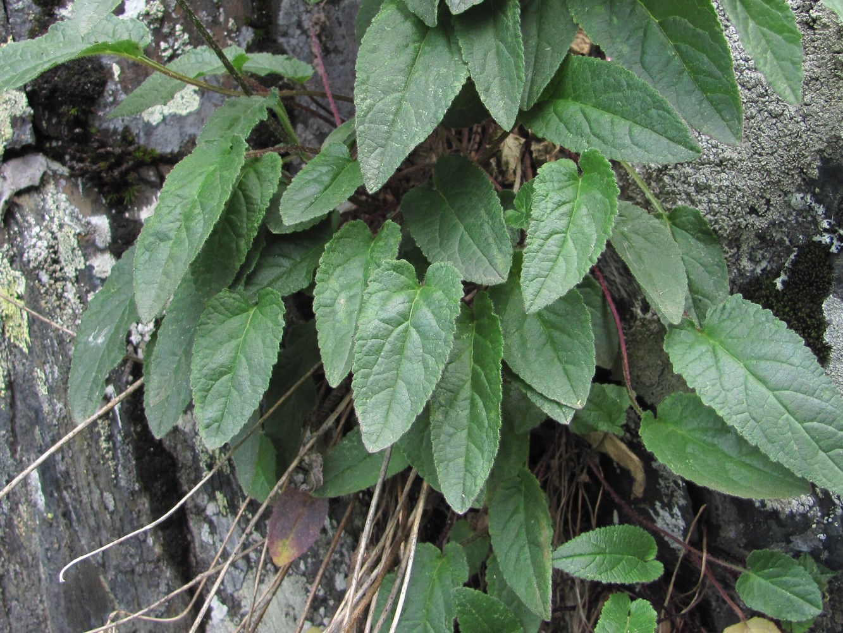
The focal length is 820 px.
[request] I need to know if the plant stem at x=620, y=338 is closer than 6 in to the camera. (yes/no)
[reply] No
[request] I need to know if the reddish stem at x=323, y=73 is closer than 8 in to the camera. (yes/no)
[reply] No
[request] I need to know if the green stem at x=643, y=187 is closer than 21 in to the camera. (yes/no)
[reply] Yes
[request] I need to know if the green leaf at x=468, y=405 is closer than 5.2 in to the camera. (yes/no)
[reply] No
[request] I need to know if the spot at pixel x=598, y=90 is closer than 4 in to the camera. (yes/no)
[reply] No
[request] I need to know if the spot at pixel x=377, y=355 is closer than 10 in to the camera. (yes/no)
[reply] Yes
